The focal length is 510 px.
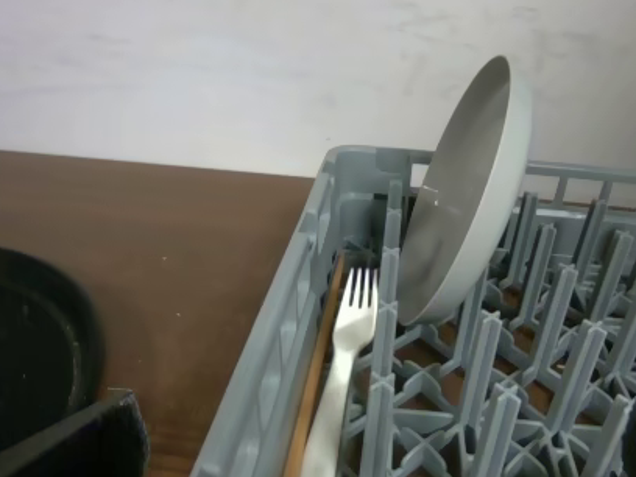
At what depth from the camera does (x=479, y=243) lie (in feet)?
0.81

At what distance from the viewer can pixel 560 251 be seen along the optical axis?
436mm

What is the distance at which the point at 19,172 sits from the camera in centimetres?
63.4

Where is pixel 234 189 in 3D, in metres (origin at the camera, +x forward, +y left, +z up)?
(0.605, 0.094, 0.057)

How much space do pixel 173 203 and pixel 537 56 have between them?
42.7 centimetres

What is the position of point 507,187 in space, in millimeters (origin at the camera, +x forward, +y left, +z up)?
(243, -95, 25)

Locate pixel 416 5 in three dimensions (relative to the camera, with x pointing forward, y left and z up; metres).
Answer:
(0.526, -0.106, 0.248)

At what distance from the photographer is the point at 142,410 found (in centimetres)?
32.1

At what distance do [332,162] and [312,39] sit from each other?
0.712ft

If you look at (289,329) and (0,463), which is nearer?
(0,463)

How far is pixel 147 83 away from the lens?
0.62 m

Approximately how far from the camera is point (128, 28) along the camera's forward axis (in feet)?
1.94

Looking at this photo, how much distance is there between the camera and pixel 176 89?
0.62m

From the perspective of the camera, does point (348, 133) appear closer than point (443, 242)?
No

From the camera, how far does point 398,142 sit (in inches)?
23.60

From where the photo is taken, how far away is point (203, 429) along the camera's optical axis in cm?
30.7

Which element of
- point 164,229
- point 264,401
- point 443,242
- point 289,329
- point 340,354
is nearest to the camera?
point 264,401

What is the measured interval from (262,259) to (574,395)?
0.29m

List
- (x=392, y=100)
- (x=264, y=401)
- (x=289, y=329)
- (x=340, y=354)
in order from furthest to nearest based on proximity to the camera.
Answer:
(x=392, y=100) → (x=340, y=354) → (x=289, y=329) → (x=264, y=401)

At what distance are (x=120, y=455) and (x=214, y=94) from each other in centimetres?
56.4

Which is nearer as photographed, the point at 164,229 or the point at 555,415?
the point at 555,415

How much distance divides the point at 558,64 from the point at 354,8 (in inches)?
9.15

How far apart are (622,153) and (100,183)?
24.03 inches
